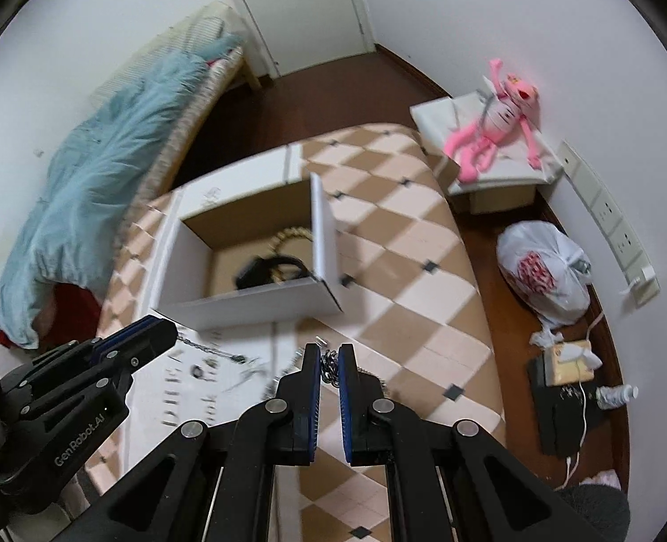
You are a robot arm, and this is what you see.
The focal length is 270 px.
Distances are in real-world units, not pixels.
**Question:** I want to know how far point [466, 367] is from point [528, 246]. A rough figure will do.
**Answer:** It comes to 51cm.

**Question:** I want to know how far the white plastic bag at [548, 272] is from point [297, 243]. A rough figure will do.
**Answer:** It comes to 52cm.

**Question:** I want to know how far point [196, 201] is from point [189, 324]. A rough figure will do.
**Answer:** It comes to 25cm.

